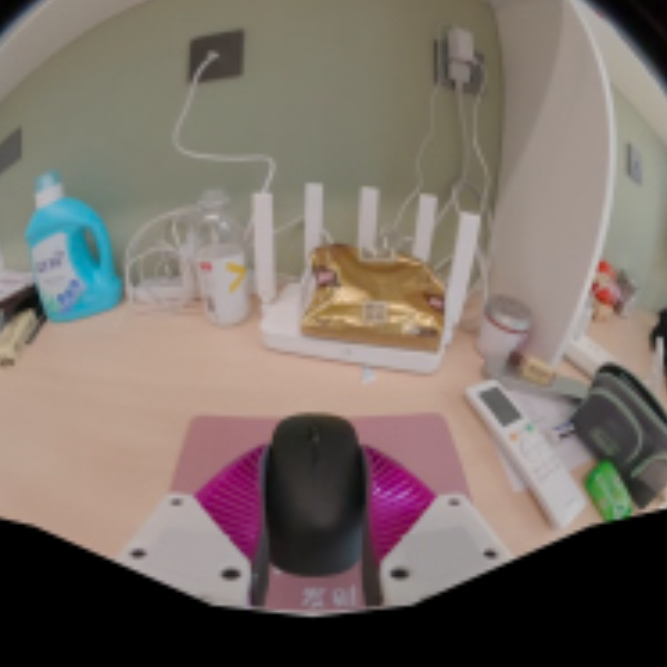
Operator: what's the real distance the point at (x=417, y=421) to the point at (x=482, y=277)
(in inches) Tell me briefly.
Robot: The distance separating the point at (x=417, y=421) and the point at (x=482, y=277) is roughly 12.6 in.
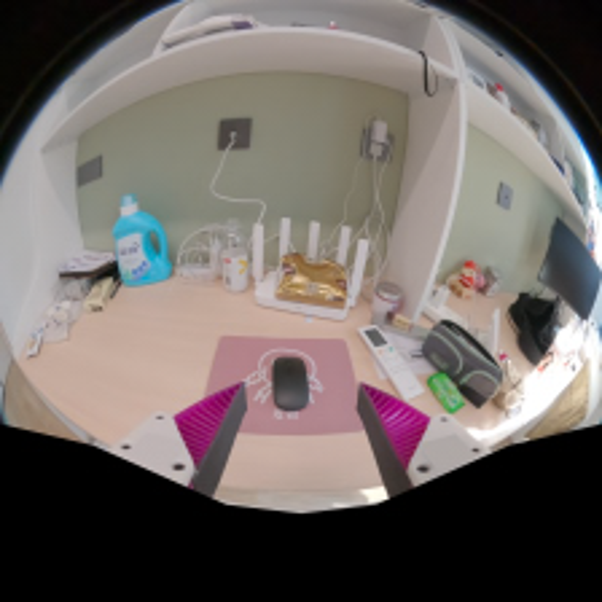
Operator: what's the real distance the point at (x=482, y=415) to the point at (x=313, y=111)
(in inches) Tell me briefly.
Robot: The distance separating the point at (x=482, y=415) and the point at (x=313, y=111) is roughly 31.6 in.
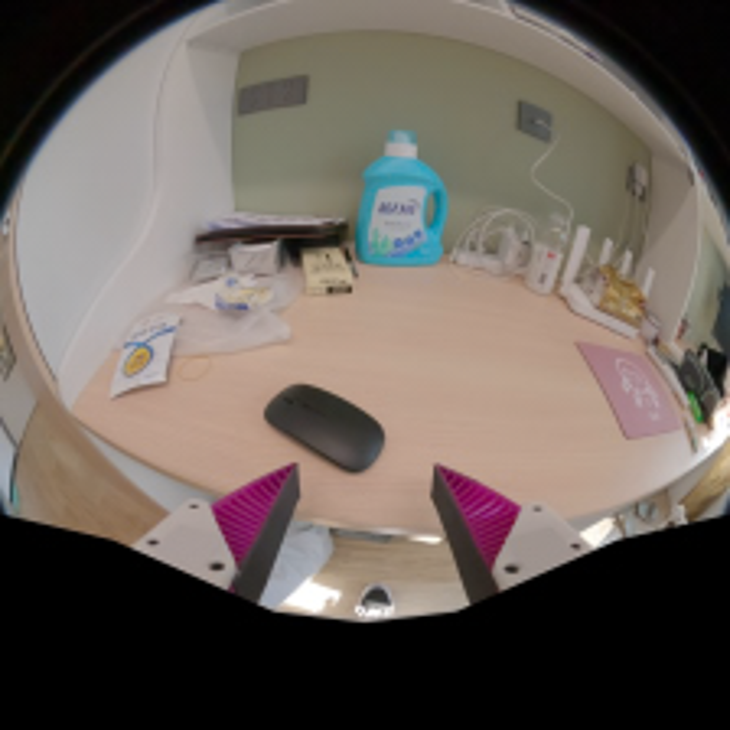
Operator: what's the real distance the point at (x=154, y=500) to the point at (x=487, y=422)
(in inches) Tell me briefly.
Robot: The distance separating the point at (x=154, y=500) and the point at (x=487, y=422) is roughly 23.5 in.
